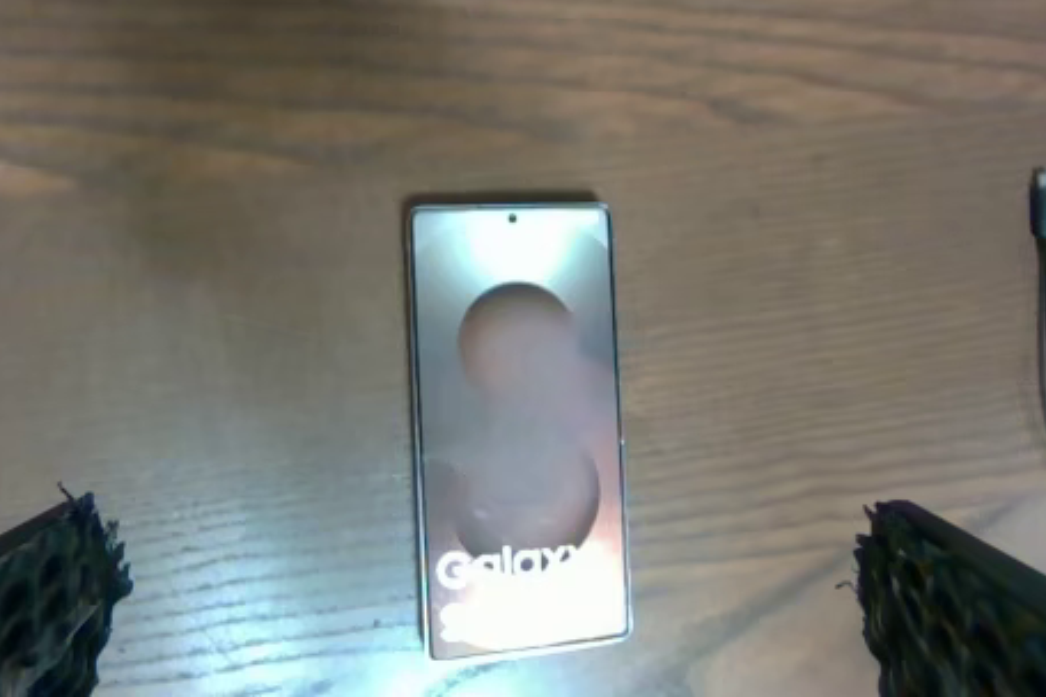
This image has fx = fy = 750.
(1) how big is the phone at [514, 345] lengthwise
No need to be exact.
Solution: 16 centimetres
(2) From this vantage point, how far off is the phone at [514, 345]? No need to be exact.
Solution: 27 centimetres
(3) Does the phone at [514, 345] measure wider than 20 centimetres across? Write 1 for yes and 0 for no.
Solution: 0
